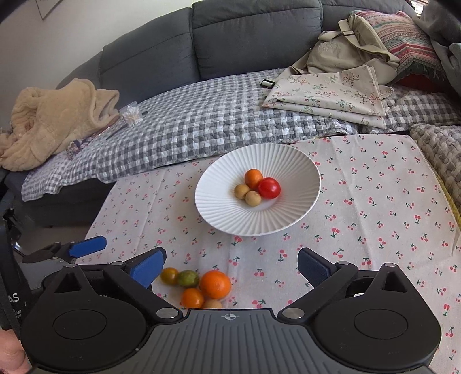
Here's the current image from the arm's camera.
Is the measured width of the red tomato located at (268, 187) below 0.025 m?
=> No.
relative to the green fruit located at (188, 278), is the cherry-print cloth located at (381, 208) left or right in the picture?
=> Right.
Seen in the photo, is the green fruit located at (188, 278) positioned left or right of the red tomato located at (268, 187)?
=> Left.
